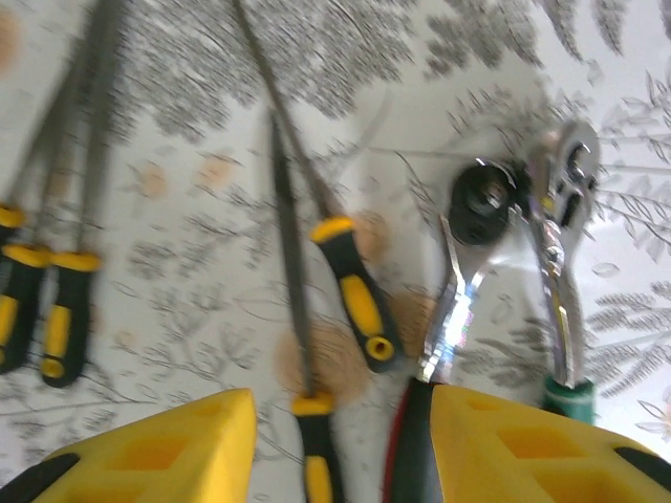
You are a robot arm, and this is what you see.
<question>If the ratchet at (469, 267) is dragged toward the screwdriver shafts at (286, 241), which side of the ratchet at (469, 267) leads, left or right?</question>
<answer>Left.</answer>
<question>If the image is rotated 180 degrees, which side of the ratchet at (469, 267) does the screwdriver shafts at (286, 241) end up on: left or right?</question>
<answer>Right.</answer>
